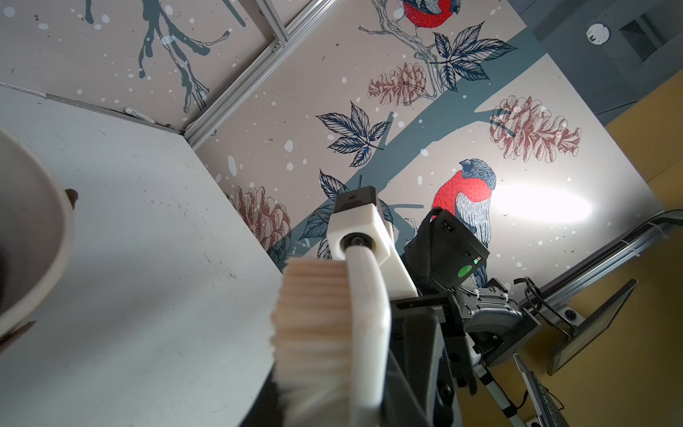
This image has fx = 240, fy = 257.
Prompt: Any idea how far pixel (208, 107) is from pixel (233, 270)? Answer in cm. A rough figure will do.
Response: 54 cm

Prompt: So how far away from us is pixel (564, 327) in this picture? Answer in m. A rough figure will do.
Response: 0.63 m

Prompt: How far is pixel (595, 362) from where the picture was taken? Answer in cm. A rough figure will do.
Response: 68 cm

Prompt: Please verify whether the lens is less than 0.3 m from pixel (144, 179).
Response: Nope

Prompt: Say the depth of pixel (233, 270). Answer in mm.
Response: 553 mm

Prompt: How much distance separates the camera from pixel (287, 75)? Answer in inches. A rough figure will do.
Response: 29 in

